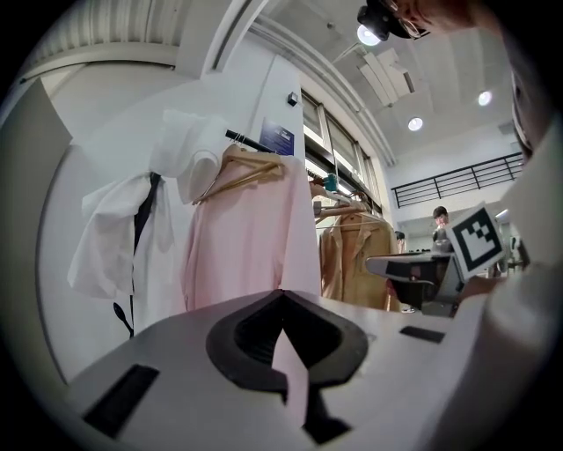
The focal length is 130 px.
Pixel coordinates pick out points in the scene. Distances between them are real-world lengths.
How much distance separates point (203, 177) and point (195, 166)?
0.109 ft

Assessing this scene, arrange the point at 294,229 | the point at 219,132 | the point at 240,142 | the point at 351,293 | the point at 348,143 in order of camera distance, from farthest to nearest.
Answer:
the point at 348,143, the point at 351,293, the point at 240,142, the point at 219,132, the point at 294,229

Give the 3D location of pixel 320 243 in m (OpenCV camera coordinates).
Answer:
(0.271, 0.130, 0.905)

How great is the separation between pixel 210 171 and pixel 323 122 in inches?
123.55

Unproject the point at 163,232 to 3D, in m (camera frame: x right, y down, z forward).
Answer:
(-0.243, 0.014, 0.218)

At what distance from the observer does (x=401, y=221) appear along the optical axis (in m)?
3.276

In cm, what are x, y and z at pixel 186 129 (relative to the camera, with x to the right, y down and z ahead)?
(-24.2, -24.2, 24.7)

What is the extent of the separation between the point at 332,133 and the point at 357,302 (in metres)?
3.490

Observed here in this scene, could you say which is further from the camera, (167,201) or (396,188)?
(396,188)

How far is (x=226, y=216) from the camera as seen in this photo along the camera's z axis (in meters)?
0.320

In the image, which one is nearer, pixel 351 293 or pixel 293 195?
pixel 293 195

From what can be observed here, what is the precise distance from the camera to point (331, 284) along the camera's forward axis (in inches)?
29.87

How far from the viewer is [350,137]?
10.837 feet

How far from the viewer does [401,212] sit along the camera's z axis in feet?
10.898

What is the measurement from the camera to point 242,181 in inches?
11.40

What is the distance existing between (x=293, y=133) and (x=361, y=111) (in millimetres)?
3441

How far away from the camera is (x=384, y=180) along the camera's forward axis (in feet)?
10.978

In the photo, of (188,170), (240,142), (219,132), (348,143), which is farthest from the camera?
(348,143)

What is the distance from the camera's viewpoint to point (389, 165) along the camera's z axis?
3.785 metres

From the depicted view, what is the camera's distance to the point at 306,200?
0.213 m

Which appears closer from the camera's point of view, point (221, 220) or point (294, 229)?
point (294, 229)

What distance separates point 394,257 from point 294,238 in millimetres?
144

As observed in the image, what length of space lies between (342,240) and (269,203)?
651 millimetres
